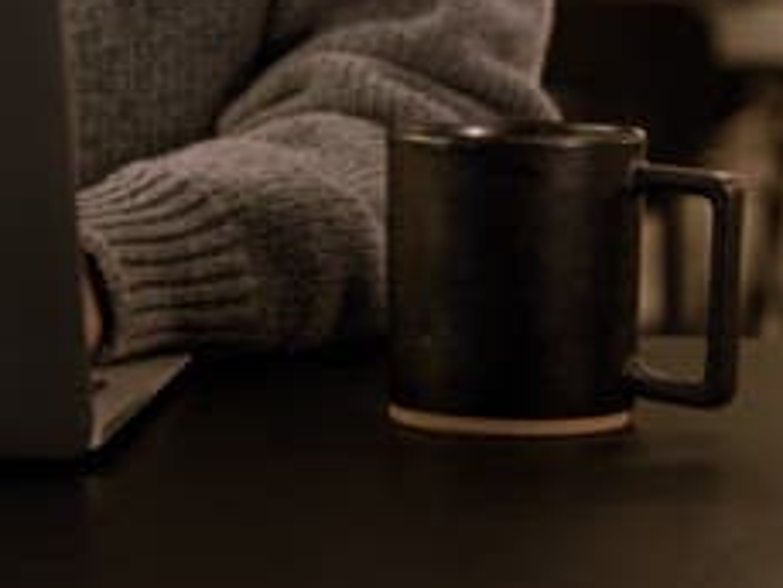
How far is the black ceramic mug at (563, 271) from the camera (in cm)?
145.6
